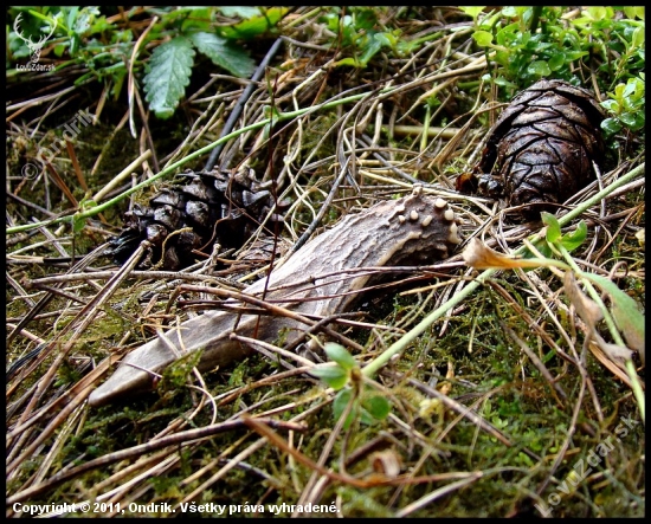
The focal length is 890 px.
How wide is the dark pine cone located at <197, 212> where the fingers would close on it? My estimate is 2.5cm.
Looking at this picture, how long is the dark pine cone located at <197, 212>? I'd put the dark pine cone located at <197, 212> at 5.3cm.
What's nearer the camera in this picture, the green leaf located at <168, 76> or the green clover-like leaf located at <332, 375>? Should be the green clover-like leaf.
